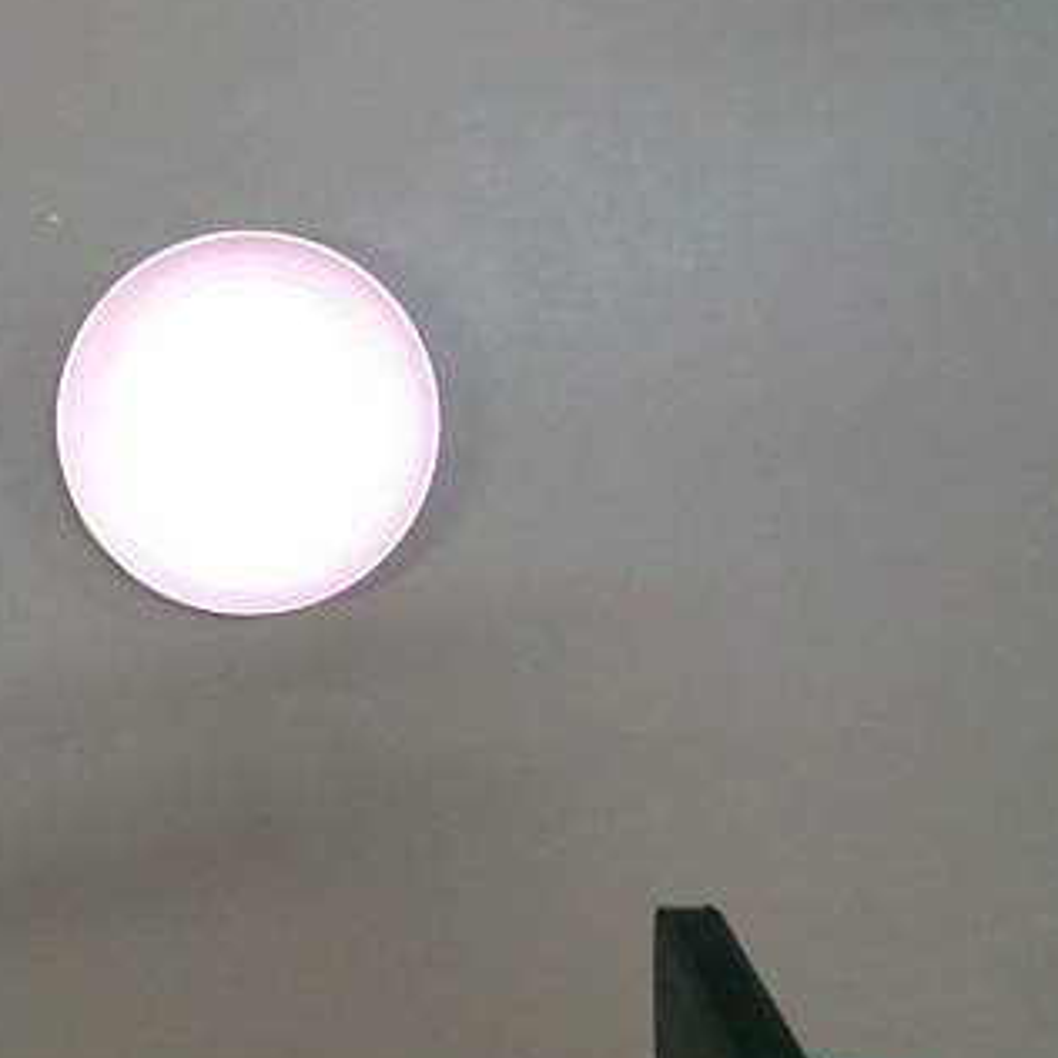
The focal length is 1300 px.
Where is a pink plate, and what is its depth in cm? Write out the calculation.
Position in the image: (252, 400)
Opposite edges: (163, 252), (334, 593)
Size in the image = sqrt((334 - 163)**2 + (593 - 252)**2) = 381 px
Actual size ~ 19.7 cm
Distance from the camera = focal length * actual size / size in the image = 1300 * 19.7 / 381 = 67.2 cm
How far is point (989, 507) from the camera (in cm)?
69.3
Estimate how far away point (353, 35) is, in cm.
68.6
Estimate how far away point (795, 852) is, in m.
0.701
